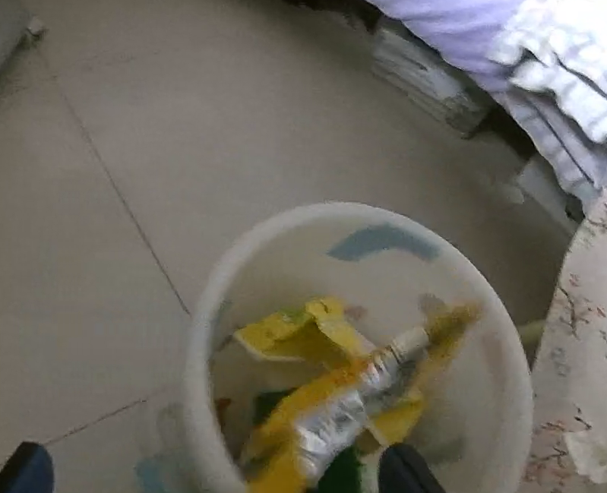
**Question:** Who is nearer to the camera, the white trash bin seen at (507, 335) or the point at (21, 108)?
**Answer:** the white trash bin seen at (507, 335)

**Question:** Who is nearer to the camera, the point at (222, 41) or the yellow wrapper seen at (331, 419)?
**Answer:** the yellow wrapper seen at (331, 419)

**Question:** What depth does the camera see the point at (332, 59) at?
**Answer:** approx. 96.9 cm

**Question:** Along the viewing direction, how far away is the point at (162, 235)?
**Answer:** approx. 57.8 cm

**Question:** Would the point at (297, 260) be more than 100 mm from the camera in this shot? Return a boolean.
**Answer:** true

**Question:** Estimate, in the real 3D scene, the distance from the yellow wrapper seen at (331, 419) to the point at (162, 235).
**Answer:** approx. 45.3 cm

